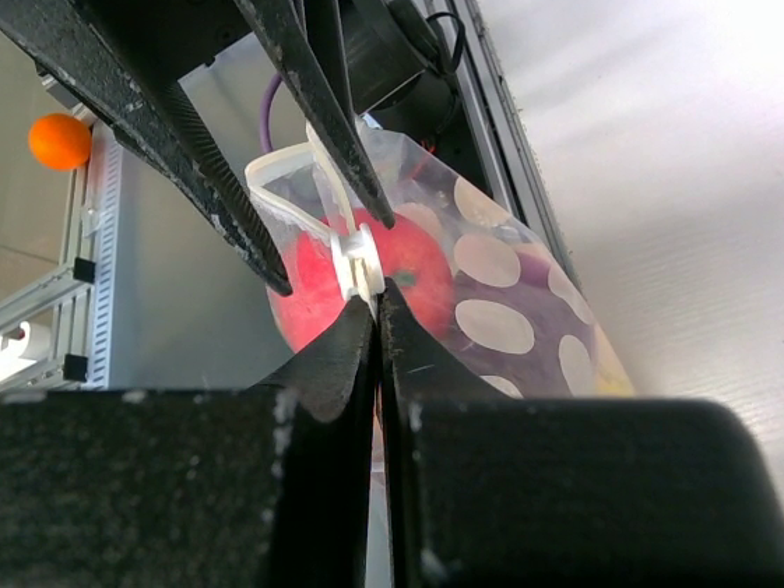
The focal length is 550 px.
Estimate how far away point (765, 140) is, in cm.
32.9
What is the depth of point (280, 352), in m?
0.475
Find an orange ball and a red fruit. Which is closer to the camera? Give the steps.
Orange ball: at (59, 140), depth ~ 71.1 cm
Red fruit: at (310, 305), depth ~ 22.2 cm
Comparison: 22.2 < 71.1
Closer to the camera: red fruit
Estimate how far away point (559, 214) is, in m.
0.384
